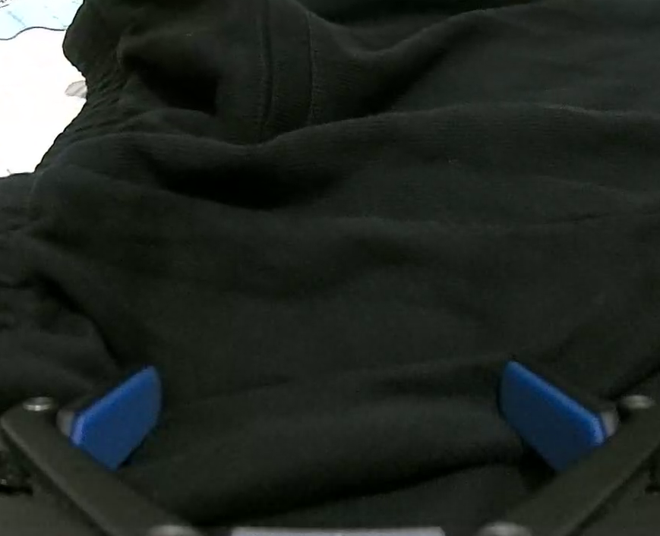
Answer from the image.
I'd like the distance from the camera to the spot at pixel (289, 121). Reply in plain English.
Approximately 7.5 in.
From this vantage point, how far off is the spot at pixel (250, 70)? Reply in plain English.
It's about 7.4 in away.
How far off is the spot at pixel (428, 157) from whoever took this picture? Reply in plain English.
Its depth is about 7.1 in.
How far off is the spot at pixel (42, 297) from whoever took this picture? Reply in plain English.
It's roughly 5.8 in from the lens.
